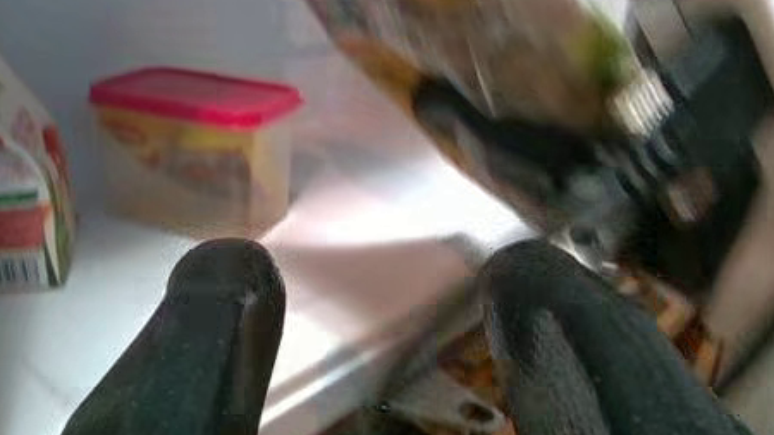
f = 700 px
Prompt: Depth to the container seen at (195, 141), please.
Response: roughly 31.6 cm

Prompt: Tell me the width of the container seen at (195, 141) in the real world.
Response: roughly 9.1 cm

